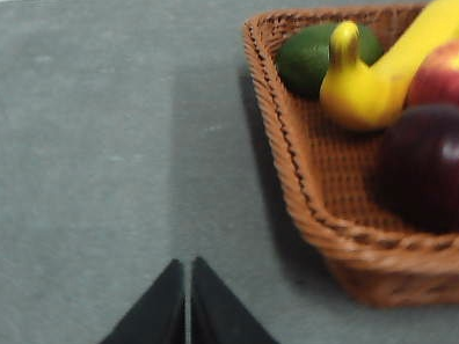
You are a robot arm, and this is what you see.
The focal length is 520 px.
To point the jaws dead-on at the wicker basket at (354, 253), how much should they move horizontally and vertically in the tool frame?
right: 6.5 centimeters, down: 4.1 centimeters
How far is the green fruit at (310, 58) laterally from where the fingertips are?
right: 9.0 centimeters
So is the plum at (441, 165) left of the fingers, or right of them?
right
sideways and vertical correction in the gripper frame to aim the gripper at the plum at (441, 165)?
right: 12.5 centimeters, down: 2.9 centimeters
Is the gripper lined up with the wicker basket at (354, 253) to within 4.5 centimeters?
no
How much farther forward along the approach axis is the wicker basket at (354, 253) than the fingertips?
7.6 centimeters
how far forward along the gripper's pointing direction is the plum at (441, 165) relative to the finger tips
13.9 centimeters
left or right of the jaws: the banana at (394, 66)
right
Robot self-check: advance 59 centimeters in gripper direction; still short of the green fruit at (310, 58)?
no
